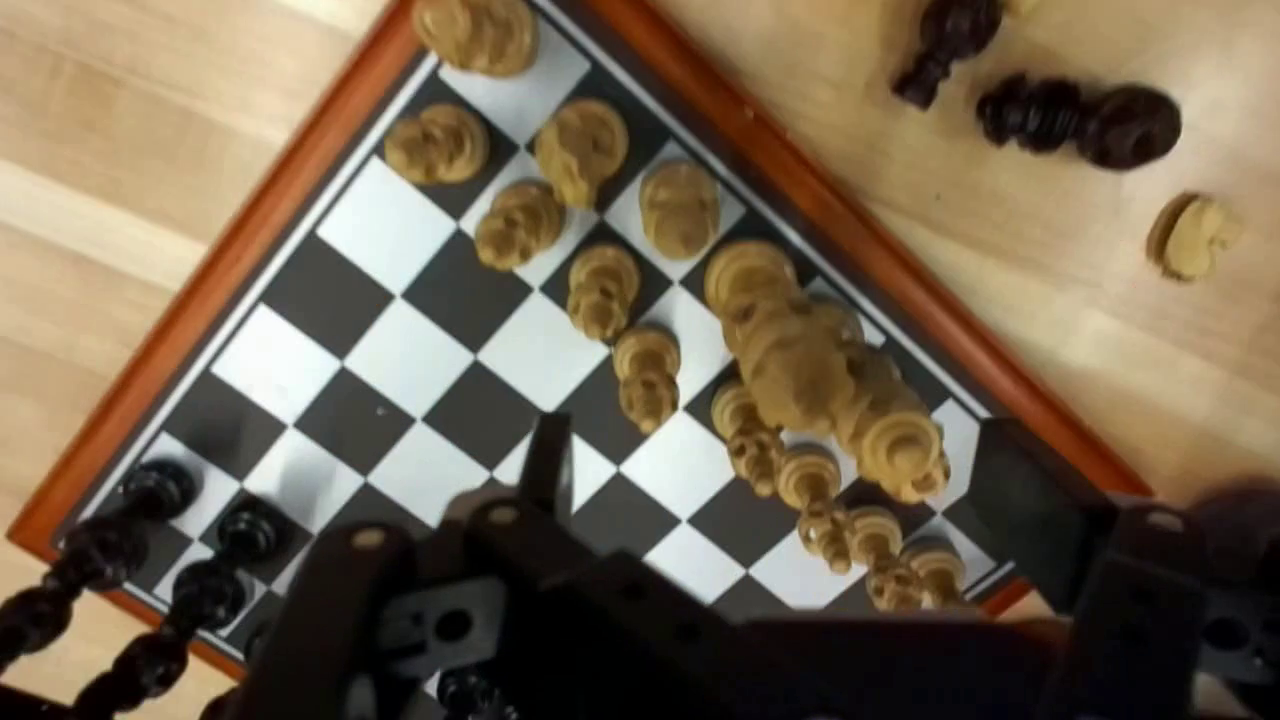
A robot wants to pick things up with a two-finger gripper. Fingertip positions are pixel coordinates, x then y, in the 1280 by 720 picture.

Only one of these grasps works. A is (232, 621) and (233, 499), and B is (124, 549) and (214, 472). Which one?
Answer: A

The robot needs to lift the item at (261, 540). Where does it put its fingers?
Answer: [[186, 527], [270, 589]]

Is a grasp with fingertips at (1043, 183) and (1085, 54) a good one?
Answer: Yes

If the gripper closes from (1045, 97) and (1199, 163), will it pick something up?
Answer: No

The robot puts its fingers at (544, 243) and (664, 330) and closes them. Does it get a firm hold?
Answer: No

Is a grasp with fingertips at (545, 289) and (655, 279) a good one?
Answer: Yes

